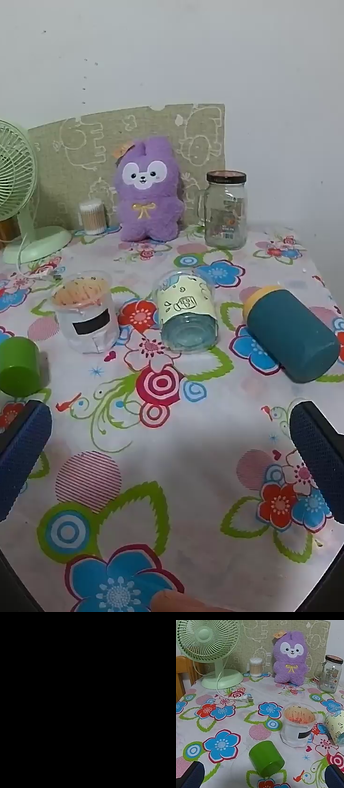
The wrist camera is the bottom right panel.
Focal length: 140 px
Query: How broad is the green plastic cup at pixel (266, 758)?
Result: 0.051 m.
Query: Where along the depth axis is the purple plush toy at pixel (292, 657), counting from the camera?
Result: 0.502 m.
